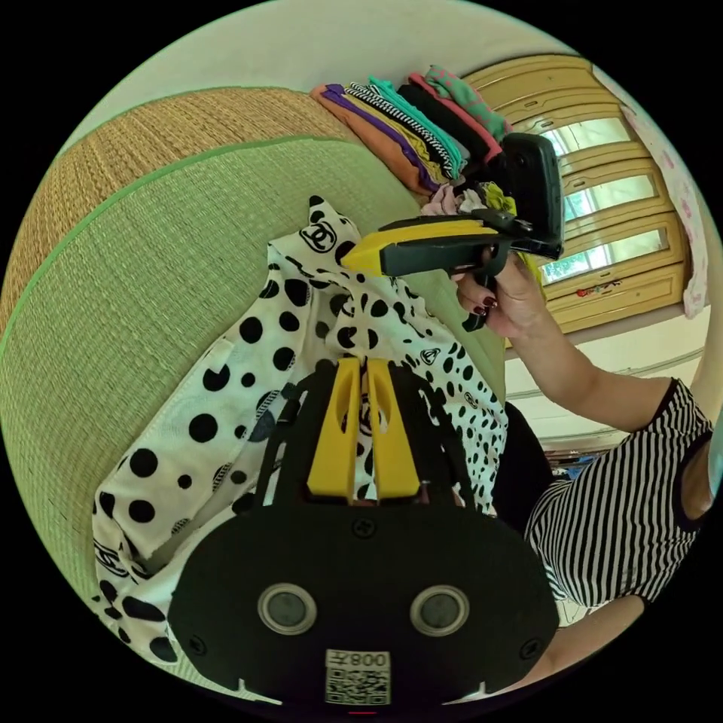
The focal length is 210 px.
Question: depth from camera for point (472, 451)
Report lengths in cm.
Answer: 33.7 centimeters.

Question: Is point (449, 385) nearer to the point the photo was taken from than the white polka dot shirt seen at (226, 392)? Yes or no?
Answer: No.

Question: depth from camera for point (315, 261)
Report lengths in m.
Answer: 0.179 meters.

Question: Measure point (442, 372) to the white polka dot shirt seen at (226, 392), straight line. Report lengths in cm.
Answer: 27.7 centimeters.

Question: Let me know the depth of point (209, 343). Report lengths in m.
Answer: 0.125 meters.

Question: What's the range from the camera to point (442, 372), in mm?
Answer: 306 millimeters.

